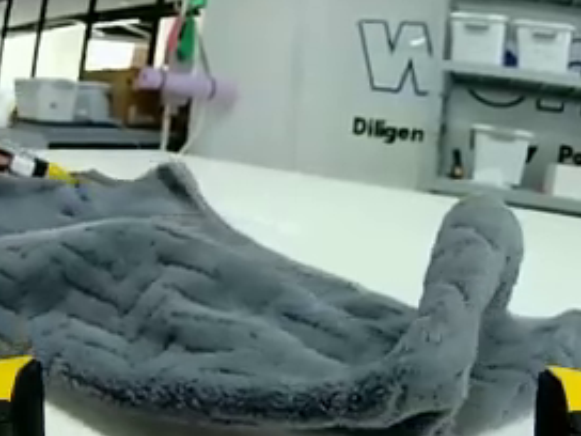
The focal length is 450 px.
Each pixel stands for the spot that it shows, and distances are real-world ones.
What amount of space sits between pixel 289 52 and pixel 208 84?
0.570 m

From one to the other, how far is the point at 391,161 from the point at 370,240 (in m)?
2.336

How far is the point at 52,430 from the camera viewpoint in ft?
0.451

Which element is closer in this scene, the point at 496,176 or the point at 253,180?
the point at 253,180

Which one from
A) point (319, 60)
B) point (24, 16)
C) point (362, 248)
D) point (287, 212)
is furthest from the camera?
point (24, 16)

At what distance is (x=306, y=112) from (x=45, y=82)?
5.390 ft

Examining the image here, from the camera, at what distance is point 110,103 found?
2929 millimetres

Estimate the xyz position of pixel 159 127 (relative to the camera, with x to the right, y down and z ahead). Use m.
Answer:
(-0.922, -0.626, 3.029)

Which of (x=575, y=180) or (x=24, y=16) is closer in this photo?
(x=575, y=180)

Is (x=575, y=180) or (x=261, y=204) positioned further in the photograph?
(x=575, y=180)

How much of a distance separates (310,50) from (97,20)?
297.0 cm

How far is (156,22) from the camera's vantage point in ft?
13.083

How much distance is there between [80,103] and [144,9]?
209.9 cm

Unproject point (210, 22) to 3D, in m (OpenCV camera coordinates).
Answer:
(-0.562, -1.360, 2.915)

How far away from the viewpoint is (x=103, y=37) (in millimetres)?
4348

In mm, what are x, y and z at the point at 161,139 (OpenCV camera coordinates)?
(-823, -487, 2763)

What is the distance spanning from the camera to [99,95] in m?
2.762

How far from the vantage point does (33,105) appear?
2247 mm

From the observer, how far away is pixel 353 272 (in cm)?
38.4

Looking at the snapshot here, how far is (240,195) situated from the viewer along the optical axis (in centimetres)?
73.6

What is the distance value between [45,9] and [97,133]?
3647mm

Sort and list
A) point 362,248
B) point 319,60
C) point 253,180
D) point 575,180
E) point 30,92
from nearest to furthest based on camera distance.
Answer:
1. point 362,248
2. point 253,180
3. point 575,180
4. point 30,92
5. point 319,60

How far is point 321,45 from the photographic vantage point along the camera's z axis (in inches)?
110.05
